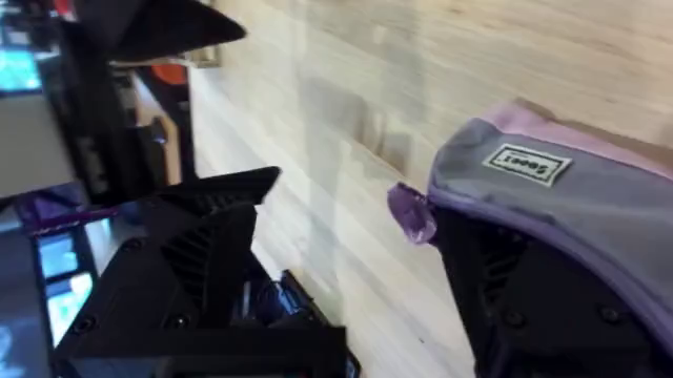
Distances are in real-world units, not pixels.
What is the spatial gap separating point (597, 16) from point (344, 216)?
0.32 metres

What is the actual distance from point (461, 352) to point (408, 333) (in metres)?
0.07

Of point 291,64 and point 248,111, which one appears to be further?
point 248,111

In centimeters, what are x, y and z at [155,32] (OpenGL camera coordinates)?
(-11.8, 9.7, -24.5)

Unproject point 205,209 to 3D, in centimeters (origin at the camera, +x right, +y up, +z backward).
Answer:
(-9.5, -1.8, -27.1)

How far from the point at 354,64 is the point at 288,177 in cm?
22.3

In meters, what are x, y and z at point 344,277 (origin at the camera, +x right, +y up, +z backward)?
(0.004, -0.121, -0.493)

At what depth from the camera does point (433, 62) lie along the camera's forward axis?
1.002ft

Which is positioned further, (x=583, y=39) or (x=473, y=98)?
(x=473, y=98)

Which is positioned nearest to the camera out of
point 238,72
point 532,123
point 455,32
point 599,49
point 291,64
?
point 599,49

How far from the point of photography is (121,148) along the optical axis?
26.7cm

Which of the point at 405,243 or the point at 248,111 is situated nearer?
the point at 405,243

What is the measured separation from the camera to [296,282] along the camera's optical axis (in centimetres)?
61.2

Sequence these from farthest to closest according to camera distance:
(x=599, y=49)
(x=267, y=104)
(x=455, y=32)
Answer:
(x=267, y=104)
(x=455, y=32)
(x=599, y=49)

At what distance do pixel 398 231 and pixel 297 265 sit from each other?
258 millimetres

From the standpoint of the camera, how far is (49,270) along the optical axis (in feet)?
8.26

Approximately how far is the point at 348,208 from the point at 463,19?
240 millimetres

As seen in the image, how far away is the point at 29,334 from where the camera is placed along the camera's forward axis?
234.1 cm

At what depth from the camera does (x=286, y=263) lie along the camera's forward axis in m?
0.63

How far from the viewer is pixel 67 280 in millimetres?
2557

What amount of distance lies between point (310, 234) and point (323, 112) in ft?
0.59

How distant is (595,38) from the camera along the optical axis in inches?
8.42

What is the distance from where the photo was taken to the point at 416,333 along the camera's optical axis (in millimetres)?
399
